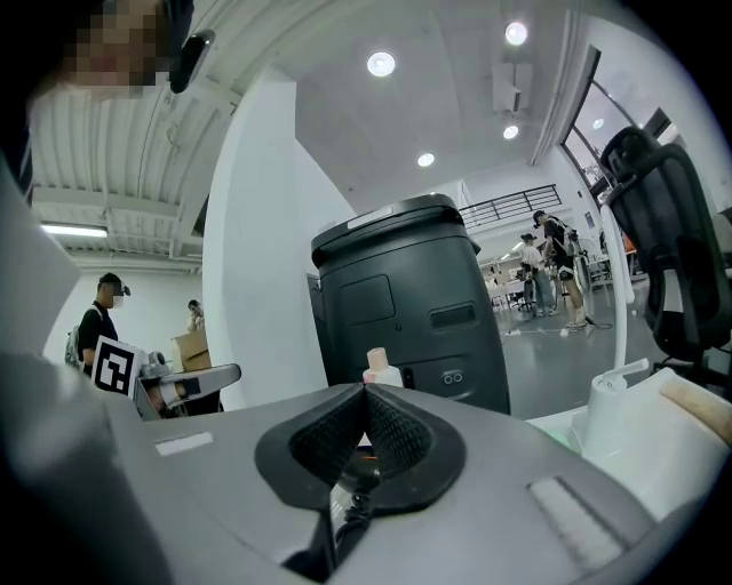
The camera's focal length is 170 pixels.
<question>When you look at this photo, can you tell me which of the two, the dark cabinet at [400, 310] or point [452, 160], is positioned farther away from the camera that took it?</question>
<answer>Point [452, 160], it's more distant.</answer>
<question>how about point [279, 331], is it farther than 90 cm from the camera
(yes/no)</question>
<answer>No</answer>
<question>Give the 3D distance separating the dark cabinet at [400, 310] and point [281, 163]. Answer in cm. A rough figure will do.</question>
<answer>It's about 64 cm.</answer>
<question>Which object has the greater depth, point [264, 167] or point [501, 254]?</question>
<answer>The more distant is point [501, 254].</answer>
<question>Tell me if point [281, 163] is farther away than point [498, 383]. (yes/no)</question>
<answer>Yes</answer>
<question>Looking at this photo, what's the depth of point [503, 186] in cm? A rough figure will do.</question>
<answer>Its depth is about 395 cm.</answer>
<question>How far are point [279, 331] and point [501, 254] from each other in cm? A rough figure will do.</question>
<answer>Around 628 cm.</answer>
<question>distance point [452, 160] and point [498, 383]
Answer in cm. A rough figure will do.</question>
<answer>It's about 601 cm.</answer>
